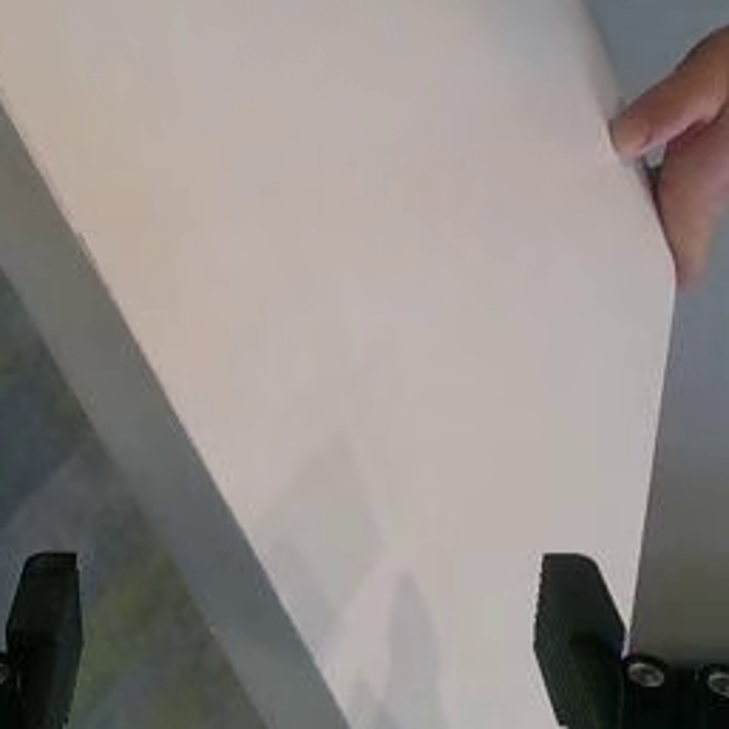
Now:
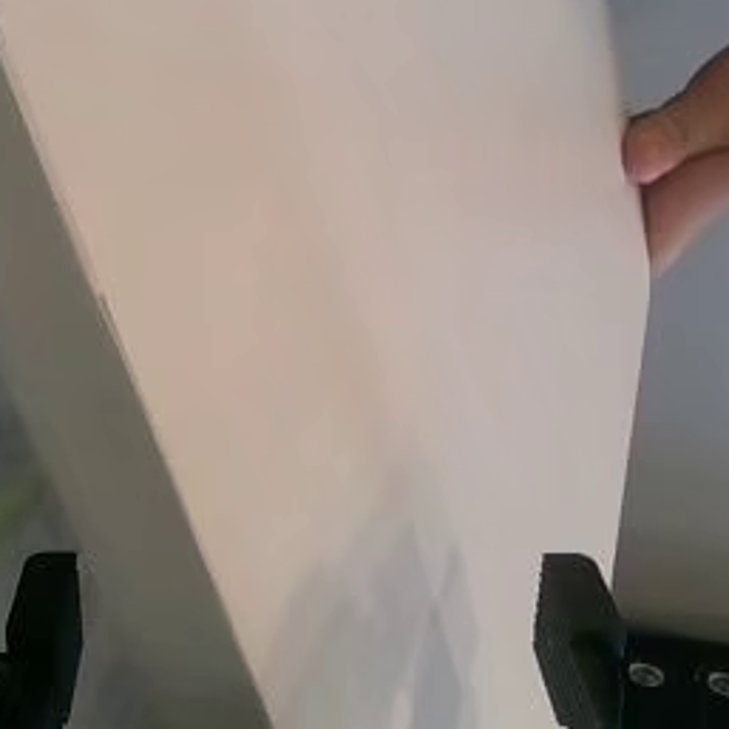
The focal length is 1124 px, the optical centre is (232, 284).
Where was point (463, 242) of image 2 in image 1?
[424, 221]
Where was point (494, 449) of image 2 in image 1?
[475, 391]
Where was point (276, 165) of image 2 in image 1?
[221, 152]
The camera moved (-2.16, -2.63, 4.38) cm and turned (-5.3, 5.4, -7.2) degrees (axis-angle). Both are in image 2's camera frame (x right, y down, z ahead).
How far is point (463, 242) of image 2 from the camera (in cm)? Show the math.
Match in image 1: (424, 221)
Lens distortion: small
With the camera's turn undone = (424, 221) rotated by (5.3, -5.4, 7.2) degrees = (331, 135)
Parallax in x = 331 − 463 = -132 px
Pixels from centre = 331 − 232 = 99 px
Depth = (focal length × move right − pixels from centre × move ahead) / parallax = (1124 × (-2.16) − 99 × 4.38) / (-132) = (-2427.84 − 433.62) / (-132) = -2861.46 / (-132) = 21.7 cm
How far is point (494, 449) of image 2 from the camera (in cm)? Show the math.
Match in image 1: (475, 391)
Lens distortion: small
With the camera's turn undone = (475, 391) rotated by (5.3, -5.4, 7.2) degrees = (357, 308)
Parallax in y = 308 − 449 = -141 px
Pixels from centre = 308 − 284 = 24 px
Depth = (focal length × move down − pixels from centre × move ahead) / parallax = (1124 × (-2.63) − 24 × 4.38) / (-141) = (-2956.12 − 105.12) / (-141) = -3061.24 / (-141) = 21.7 cm
